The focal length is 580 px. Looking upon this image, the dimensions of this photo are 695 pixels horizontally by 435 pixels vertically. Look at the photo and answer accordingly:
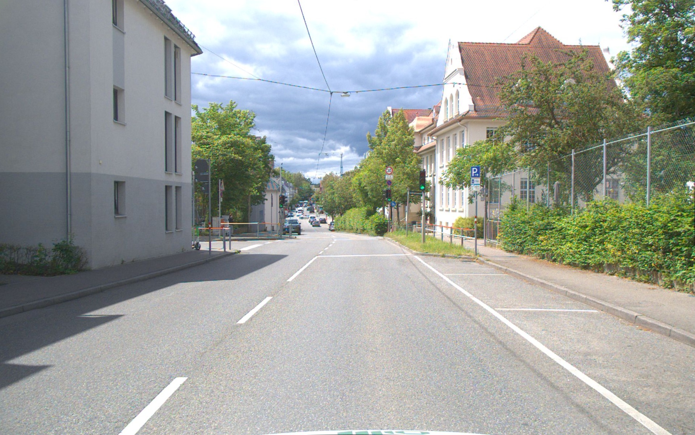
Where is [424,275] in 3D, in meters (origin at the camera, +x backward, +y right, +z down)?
(-16.32, 1.97, 1.63)

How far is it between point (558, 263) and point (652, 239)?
5.96 m

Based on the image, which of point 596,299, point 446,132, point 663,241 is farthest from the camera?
point 446,132

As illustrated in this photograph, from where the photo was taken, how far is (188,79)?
26.1m

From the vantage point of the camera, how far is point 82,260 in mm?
16483

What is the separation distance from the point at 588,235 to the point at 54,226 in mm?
15128

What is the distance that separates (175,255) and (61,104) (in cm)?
875

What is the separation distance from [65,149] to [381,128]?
6010cm

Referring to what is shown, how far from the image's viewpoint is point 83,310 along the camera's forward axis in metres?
10.4

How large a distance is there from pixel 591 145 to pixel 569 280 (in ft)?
22.7

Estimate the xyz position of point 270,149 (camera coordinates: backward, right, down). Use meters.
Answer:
(-66.23, -9.31, -6.94)

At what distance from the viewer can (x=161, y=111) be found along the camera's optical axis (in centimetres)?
2265

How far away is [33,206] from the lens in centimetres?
1638

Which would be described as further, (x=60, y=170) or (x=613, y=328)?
(x=60, y=170)

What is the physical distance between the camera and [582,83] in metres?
17.6

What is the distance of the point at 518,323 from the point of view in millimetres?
8922

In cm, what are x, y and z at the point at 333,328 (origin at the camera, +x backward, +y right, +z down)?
(-834, -28, 156)

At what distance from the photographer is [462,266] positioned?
62.9 feet

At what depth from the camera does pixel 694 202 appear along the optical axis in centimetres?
1153

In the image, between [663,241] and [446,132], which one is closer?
[663,241]

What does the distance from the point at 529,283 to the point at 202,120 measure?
36365 mm

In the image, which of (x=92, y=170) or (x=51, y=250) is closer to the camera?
(x=51, y=250)

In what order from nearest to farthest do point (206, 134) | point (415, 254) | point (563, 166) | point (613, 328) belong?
point (613, 328)
point (563, 166)
point (415, 254)
point (206, 134)
